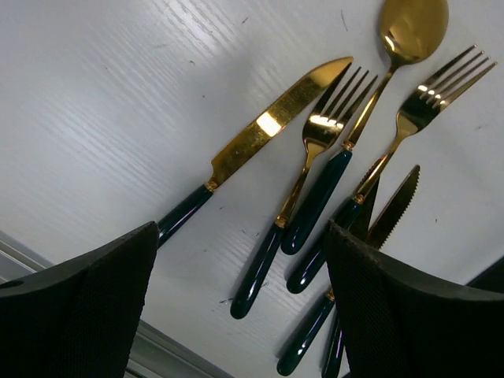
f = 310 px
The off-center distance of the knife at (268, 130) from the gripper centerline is 15 millimeters to the right.
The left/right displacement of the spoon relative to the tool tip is 93 millimeters to the right.
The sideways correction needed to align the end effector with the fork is 49 millimeters to the right.
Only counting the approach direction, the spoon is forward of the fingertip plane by 98 millimeters.
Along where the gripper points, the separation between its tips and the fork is 70 millimeters.
